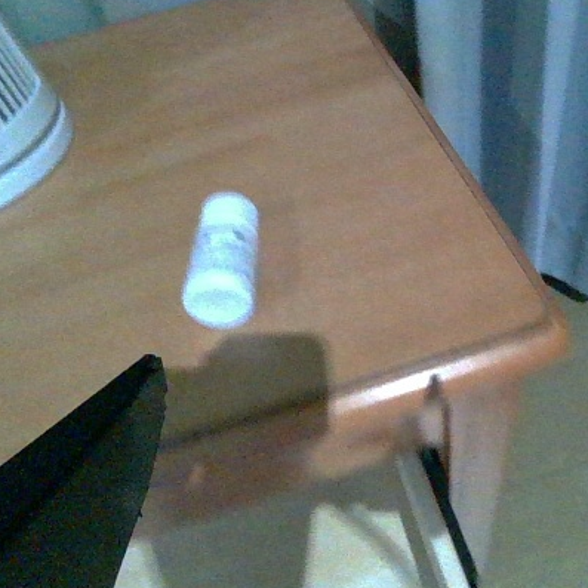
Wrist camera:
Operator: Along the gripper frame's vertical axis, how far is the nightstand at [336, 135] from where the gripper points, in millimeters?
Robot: 51 millimeters down
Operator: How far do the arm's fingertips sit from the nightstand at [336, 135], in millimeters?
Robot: About 274 millimeters
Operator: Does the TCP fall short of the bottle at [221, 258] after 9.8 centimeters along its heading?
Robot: Yes
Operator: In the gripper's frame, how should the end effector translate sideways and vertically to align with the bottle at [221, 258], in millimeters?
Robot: 66 millimeters left; 63 millimeters down
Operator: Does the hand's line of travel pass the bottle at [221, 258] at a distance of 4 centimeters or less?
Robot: No
